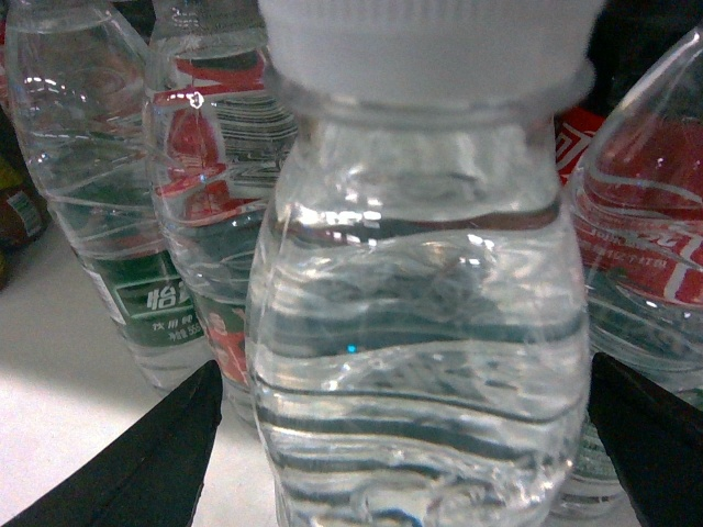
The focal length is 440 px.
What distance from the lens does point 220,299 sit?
152 mm

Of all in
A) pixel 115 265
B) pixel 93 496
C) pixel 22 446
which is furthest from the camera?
pixel 22 446

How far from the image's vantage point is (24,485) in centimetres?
22.3

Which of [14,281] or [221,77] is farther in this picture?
[14,281]

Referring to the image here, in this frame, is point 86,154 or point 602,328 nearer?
point 602,328

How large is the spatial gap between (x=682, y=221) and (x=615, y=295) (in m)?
0.024

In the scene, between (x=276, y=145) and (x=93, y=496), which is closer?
(x=93, y=496)

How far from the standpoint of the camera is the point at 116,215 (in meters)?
0.166

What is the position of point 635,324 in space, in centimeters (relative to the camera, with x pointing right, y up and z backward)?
(7.4, -1.4, -11.7)

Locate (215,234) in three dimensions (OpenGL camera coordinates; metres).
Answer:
(-0.045, 0.012, -0.137)

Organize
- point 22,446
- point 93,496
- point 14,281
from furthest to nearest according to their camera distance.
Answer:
point 14,281 → point 22,446 → point 93,496

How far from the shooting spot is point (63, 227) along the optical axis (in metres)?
0.174

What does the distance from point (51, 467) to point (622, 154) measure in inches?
11.41

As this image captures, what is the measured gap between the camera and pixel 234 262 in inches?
5.64

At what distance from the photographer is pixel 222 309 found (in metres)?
0.155

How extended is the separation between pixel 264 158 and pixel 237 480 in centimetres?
17.1

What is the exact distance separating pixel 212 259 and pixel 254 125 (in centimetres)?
4.6

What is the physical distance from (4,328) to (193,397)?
306mm

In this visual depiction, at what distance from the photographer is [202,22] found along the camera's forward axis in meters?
0.113

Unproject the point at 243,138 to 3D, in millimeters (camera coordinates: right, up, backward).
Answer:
(-33, 38, -124)

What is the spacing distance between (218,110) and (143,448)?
0.294 ft

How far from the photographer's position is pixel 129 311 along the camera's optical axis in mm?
193

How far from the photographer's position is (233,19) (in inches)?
4.45
